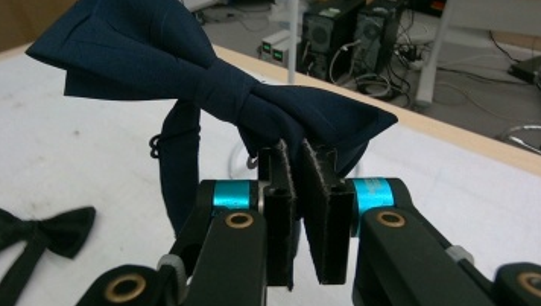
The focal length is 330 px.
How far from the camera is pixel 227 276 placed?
0.182 feet

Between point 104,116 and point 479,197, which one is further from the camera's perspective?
point 104,116

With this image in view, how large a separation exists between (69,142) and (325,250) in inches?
15.19

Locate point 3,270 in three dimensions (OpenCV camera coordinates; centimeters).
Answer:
(-21.4, 9.4, 25.4)

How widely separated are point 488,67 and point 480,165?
1.880m

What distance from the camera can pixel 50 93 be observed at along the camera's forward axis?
459mm

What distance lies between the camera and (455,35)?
220.7 centimetres

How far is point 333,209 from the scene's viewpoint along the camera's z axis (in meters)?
0.081

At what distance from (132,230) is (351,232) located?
0.814ft

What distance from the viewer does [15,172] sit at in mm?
338

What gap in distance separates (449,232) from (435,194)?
0.043 m

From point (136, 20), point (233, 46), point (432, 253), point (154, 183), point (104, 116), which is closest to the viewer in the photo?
point (432, 253)

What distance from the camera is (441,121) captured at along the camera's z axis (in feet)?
4.864

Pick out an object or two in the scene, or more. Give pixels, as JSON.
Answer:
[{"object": "navy satin bow tie", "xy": [189, 64]}]

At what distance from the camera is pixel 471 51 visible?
203.4cm

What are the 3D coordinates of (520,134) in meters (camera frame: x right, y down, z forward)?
(0.979, -0.071, 1.318)

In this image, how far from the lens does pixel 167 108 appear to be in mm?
428

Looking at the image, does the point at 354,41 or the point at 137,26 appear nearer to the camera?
the point at 137,26
